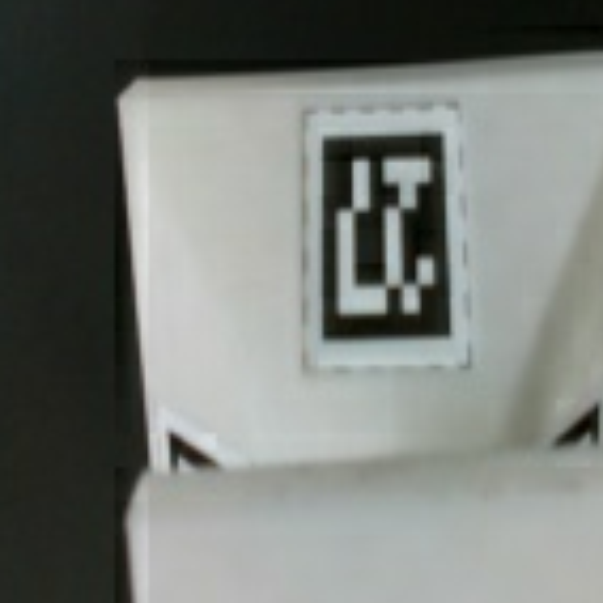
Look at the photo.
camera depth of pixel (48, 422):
13.7 cm
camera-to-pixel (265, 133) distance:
10.8 cm
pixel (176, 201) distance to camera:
11.1 cm
